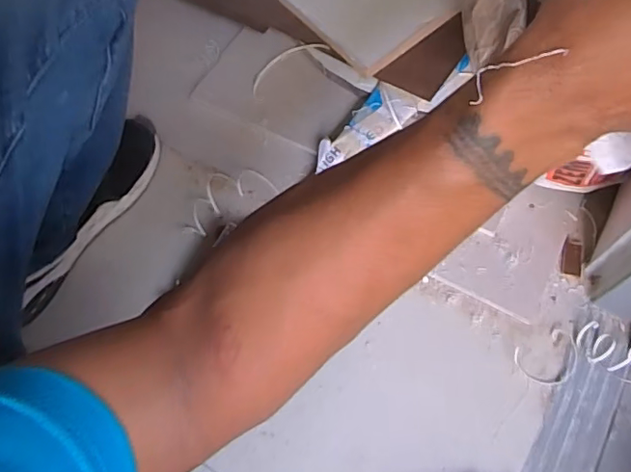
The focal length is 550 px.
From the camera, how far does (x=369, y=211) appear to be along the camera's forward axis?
0.252 m

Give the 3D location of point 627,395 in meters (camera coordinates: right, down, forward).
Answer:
(0.330, 0.166, 0.573)

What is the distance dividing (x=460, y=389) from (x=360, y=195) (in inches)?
15.25

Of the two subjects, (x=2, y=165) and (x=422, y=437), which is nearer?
(x=2, y=165)

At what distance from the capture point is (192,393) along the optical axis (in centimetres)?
27.4

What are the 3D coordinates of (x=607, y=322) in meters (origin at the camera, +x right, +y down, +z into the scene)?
(0.309, 0.090, 0.569)

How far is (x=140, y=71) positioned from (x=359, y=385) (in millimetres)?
513

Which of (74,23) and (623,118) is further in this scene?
(74,23)

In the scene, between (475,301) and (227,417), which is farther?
(475,301)

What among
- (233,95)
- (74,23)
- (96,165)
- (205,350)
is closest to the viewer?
(205,350)

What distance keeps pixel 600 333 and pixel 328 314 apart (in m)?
0.413

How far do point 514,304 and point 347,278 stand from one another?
38.1 centimetres

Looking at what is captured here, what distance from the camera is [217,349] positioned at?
0.275 m

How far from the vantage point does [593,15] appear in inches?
7.52

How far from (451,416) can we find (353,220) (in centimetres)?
38.1

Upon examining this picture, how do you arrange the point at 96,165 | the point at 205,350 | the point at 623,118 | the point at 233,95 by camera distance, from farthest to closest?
the point at 233,95 > the point at 96,165 > the point at 205,350 > the point at 623,118

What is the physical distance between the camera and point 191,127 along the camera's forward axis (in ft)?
2.303

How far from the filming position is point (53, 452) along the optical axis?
0.230 meters

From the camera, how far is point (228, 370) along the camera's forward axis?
27.5 cm

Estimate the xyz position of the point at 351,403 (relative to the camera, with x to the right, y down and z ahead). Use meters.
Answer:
(0.040, 0.171, 0.589)

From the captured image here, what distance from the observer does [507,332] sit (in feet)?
1.902

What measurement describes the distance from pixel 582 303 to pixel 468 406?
164 millimetres

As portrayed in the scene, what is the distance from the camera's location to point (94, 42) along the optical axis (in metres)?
0.407
